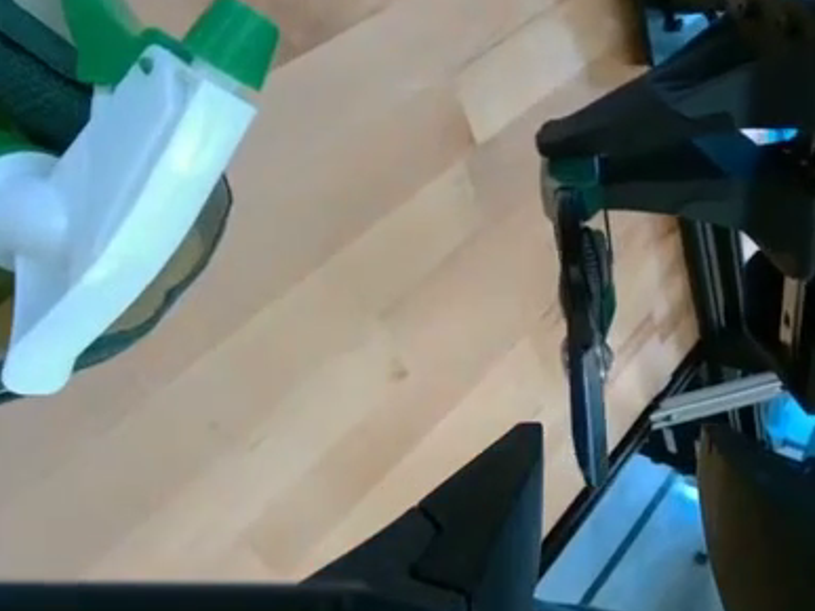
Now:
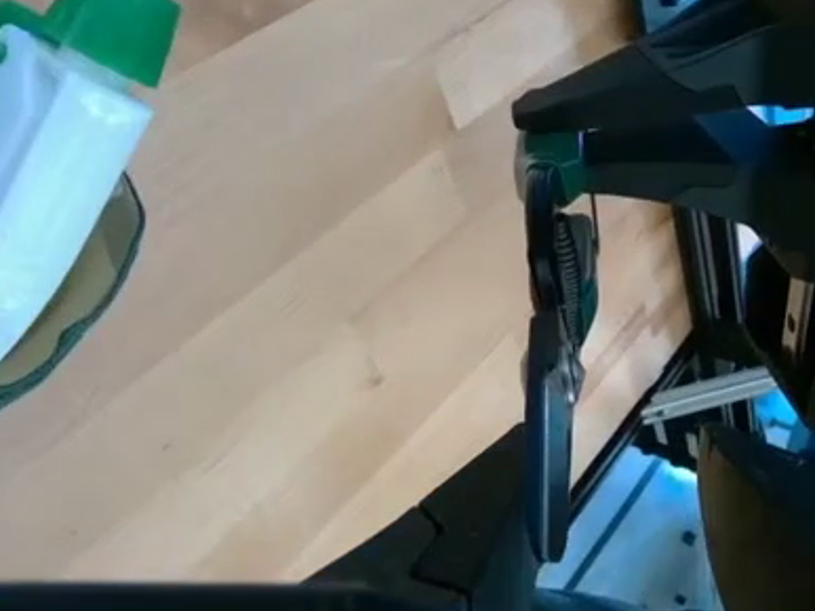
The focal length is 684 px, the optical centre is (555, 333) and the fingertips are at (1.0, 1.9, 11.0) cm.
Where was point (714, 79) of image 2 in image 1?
[710, 107]
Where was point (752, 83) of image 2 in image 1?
[743, 110]
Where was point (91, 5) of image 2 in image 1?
[219, 29]
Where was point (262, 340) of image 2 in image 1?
[302, 332]
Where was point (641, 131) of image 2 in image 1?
[648, 155]
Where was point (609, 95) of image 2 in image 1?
[619, 125]
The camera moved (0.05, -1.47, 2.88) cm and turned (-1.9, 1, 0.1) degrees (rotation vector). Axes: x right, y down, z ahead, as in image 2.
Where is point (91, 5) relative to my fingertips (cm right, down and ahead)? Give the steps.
Match in image 1: (219, 29)
Lens distortion: small
Corrected for the turn = (219, 29) rotated by (1.9, -1, -0.1) degrees = (198, -1)
Shift in x = 198 − 91 = 107 px
Pixels from centre = 198 − 555 = -357 px
Depth = (focal length × move right − pixels from centre × move ahead) / shift = (684 × 0.05 − (-357) × 2.88) / 107 = (34.2 − (-1028.16)) / 107 = 1062.36 / 107 = 9.9 cm
Right of the camera = (x − centre x) × depth / focal length = (91 − 555) × 9.9 / 684 = -6.7 cm
Down from the camera = (y − centre y) × depth / focal length = (5 − 333) × 9.9 / 684 = -4.7 cm
Offset = (right, down, depth) − fingertips = (-6.7, -4.7, 9.9) − (1.0, 1.9, 11.0) = (-7.7, -6.6, -1.1) cm
Between the fingers? no
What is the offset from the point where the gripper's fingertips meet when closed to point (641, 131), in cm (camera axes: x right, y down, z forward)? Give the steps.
Match in image 1: (648, 155)
Lens distortion: small
Corrected for the turn = (648, 155) rotated by (1.9, -1, -0.1) degrees = (636, 131)
Shift in x = 636 − 641 = -5 px, too small to triangulate
Depth by eye ≈ 17.4 cm
Right of the camera = (x − centre x) × depth / focal length = (641 − 555) × 17.4 / 684 = 2.2 cm
Down from the camera = (y − centre y) × depth / focal length = (131 − 333) × 17.4 / 684 = -5.1 cm
Offset = (right, down, depth) − fingertips = (2.2, -5.1, 17.4) − (1.0, 1.9, 11.0) = (1.2, -7.0, 6.4) cm
Between the fingers? no
